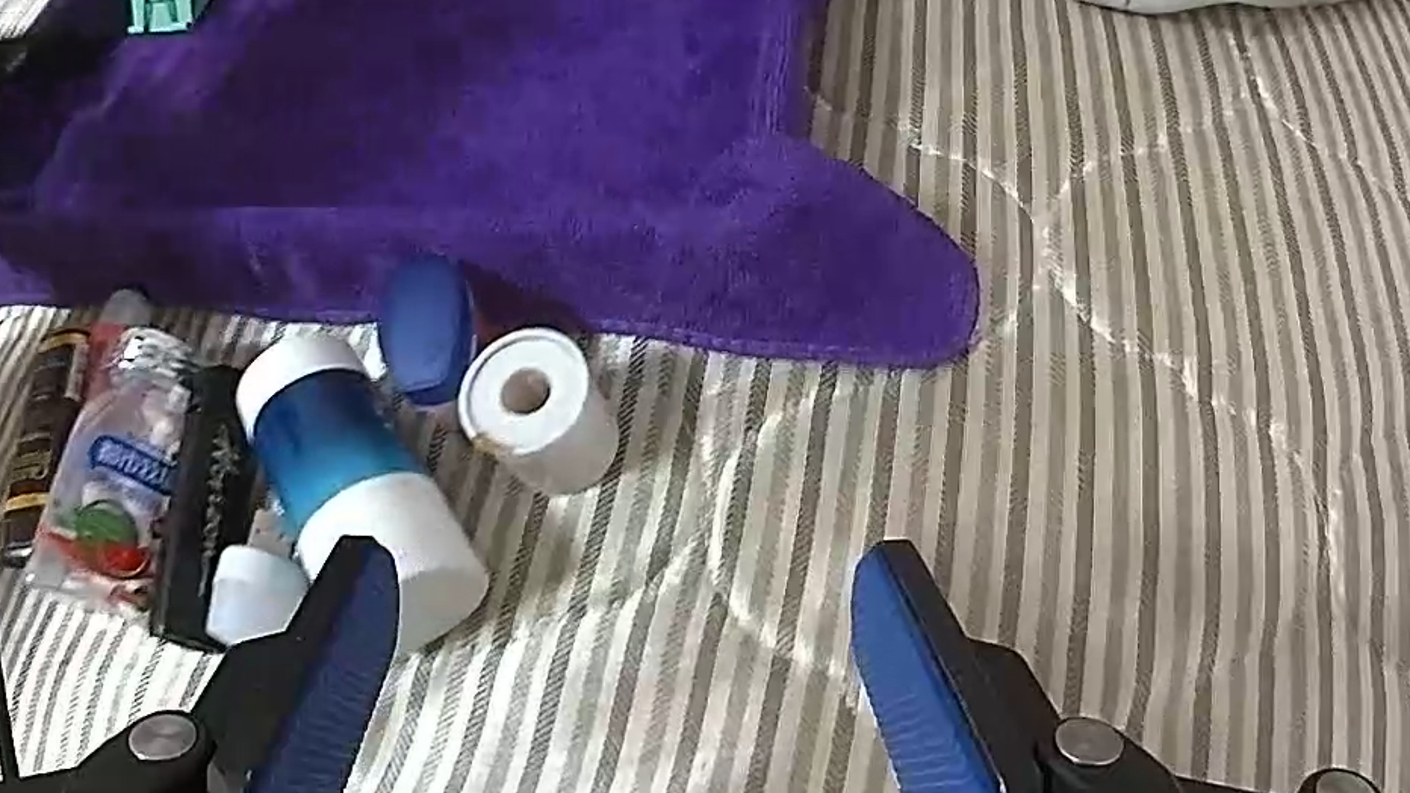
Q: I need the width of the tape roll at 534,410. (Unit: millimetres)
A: 29 mm
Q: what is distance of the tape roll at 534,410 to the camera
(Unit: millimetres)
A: 200 mm
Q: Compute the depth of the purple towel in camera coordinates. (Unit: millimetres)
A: 311 mm
